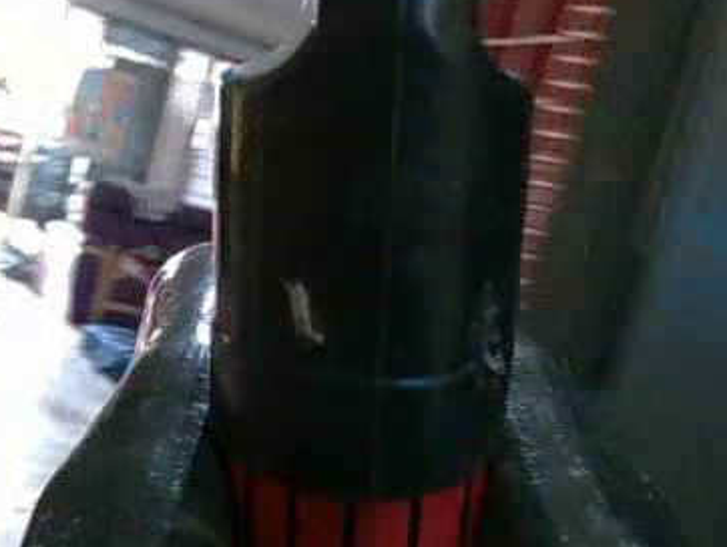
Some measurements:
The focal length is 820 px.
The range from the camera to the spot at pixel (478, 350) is 6 centimeters.
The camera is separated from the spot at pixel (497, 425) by 6 centimeters.
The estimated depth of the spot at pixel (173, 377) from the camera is 7 centimeters.
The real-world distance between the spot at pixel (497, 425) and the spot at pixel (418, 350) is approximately 1 centimeter.
